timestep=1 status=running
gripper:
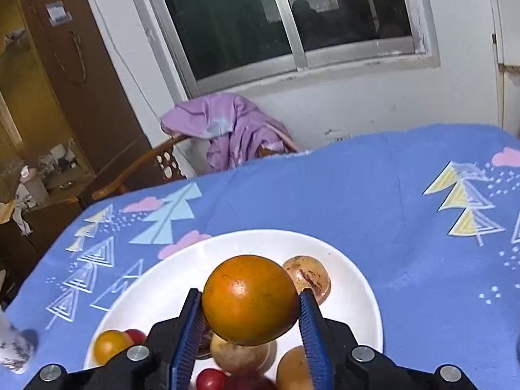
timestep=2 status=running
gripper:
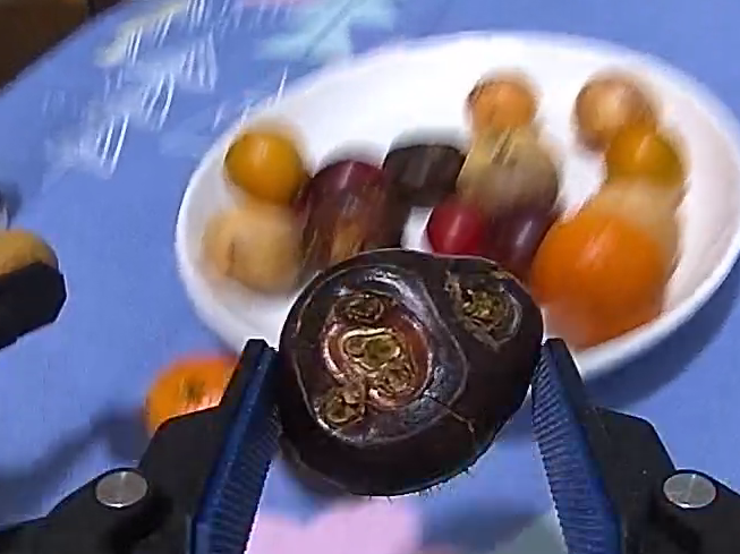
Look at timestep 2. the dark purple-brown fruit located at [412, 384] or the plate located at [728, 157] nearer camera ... the dark purple-brown fruit
